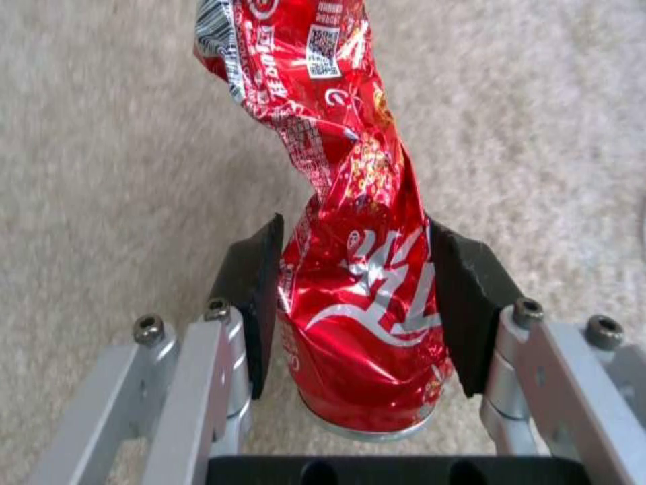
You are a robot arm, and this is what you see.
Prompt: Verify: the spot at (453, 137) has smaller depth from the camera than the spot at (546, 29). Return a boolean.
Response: True

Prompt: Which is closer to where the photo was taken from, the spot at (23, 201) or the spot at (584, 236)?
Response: The spot at (23, 201)

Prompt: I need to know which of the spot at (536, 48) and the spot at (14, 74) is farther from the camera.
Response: The spot at (536, 48)

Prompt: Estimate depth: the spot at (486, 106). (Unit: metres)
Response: 0.207m

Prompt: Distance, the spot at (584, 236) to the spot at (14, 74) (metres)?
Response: 0.318m

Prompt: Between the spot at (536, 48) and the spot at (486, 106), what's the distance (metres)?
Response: 0.060m

